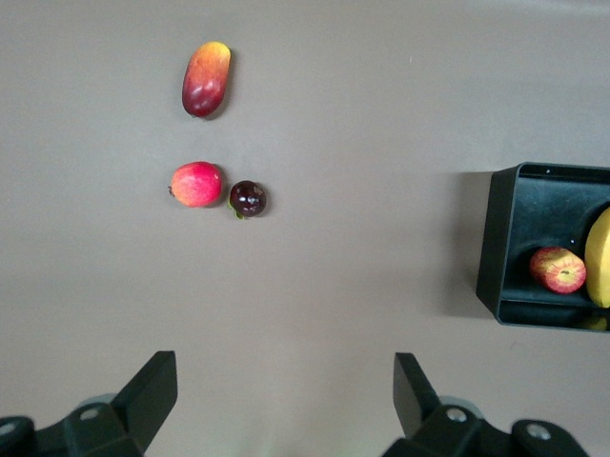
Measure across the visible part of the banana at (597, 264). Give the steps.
Actual size ≈ 13.9 cm
Edges: (597, 219), (597, 304)
Size in the image = 304 − 219 = 85 px
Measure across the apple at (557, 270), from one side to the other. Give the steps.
Actual size ≈ 6.6 cm
Edges: (546, 287), (570, 251)
Size in the image = √((570 − 546)² + (287 − 251)²) = 43 px
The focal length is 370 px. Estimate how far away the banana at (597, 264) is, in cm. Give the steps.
Depth = focal length × actual size ÷ size in the image = 370 × 13.9 ÷ 85 = 60.5 cm
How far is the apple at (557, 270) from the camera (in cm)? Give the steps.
Depth = focal length × actual size ÷ size in the image = 370 × 6.6 ÷ 43 = 56.8 cm
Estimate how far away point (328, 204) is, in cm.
63.8
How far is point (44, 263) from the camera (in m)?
0.682
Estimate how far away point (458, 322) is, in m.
0.654
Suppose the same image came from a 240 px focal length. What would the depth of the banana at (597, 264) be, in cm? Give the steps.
Depth = focal length × actual size ÷ size in the image = 240 × 13.9 ÷ 85 = 39.2 cm
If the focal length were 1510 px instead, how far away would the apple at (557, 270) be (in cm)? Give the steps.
Depth = focal length × actual size ÷ size in the image = 1510 × 6.6 ÷ 43 = 231.8 cm
